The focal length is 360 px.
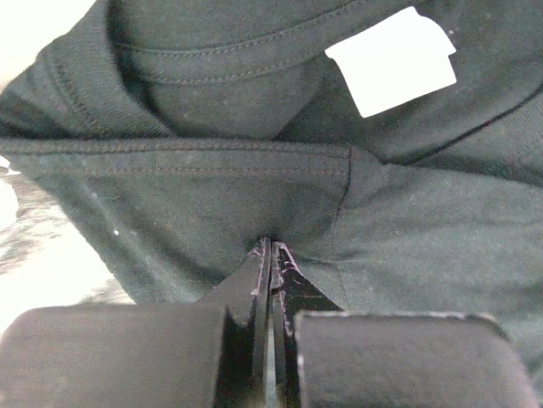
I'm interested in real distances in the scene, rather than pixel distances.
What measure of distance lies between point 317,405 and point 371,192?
11.6 cm

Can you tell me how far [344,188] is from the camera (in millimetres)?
136

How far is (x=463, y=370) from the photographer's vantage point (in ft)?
0.10

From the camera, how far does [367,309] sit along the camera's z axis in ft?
0.55

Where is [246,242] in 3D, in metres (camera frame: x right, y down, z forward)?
(-0.010, 0.015, 0.143)

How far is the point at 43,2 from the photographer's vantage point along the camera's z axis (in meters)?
0.11

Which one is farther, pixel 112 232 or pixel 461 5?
pixel 112 232

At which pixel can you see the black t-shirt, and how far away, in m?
(211,194), 0.132 m

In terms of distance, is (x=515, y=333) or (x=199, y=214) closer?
(x=199, y=214)

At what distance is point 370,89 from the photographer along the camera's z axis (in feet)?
0.41

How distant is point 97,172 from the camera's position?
0.12 m

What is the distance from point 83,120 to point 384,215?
11.5 cm

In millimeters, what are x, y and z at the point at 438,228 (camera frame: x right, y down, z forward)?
(70, 10, 148)

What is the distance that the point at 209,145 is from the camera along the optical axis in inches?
4.77

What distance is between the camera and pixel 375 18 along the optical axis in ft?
0.37

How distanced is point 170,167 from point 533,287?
175mm

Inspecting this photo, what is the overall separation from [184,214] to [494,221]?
0.13 m
